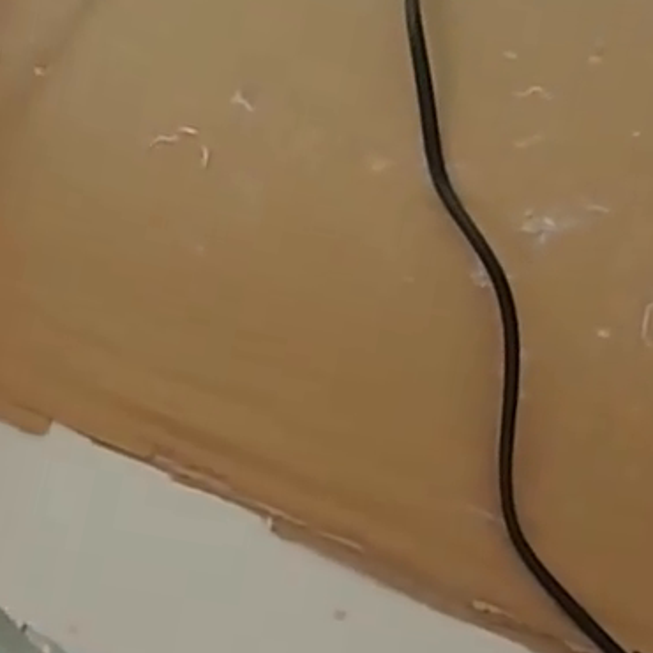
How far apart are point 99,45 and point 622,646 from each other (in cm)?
26.9

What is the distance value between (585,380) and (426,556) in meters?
0.068

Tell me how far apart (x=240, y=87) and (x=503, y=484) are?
0.547 feet

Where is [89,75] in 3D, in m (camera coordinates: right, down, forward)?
(-0.084, -0.089, 0.372)

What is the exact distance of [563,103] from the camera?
0.343m

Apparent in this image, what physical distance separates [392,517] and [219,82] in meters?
0.167

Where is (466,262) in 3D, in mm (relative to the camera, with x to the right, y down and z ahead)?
(43, -19, 311)

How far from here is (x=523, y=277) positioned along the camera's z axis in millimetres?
308

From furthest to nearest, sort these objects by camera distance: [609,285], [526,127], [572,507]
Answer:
[526,127] → [609,285] → [572,507]

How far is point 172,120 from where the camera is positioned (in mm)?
355

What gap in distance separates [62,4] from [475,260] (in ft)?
0.621

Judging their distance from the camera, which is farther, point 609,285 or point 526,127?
point 526,127

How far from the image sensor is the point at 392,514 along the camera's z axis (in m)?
0.282

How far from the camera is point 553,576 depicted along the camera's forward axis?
0.268 metres

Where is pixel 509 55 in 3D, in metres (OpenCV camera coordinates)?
(0.063, -0.093, 0.355)

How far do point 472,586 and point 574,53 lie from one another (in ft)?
0.616

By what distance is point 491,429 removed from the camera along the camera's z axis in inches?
11.16

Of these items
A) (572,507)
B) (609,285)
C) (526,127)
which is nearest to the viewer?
(572,507)

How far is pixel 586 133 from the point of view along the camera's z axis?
0.336 metres

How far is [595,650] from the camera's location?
10.20 inches

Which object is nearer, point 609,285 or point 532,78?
point 609,285

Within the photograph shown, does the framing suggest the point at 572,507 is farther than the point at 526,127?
No

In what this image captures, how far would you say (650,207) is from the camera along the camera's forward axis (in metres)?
0.318
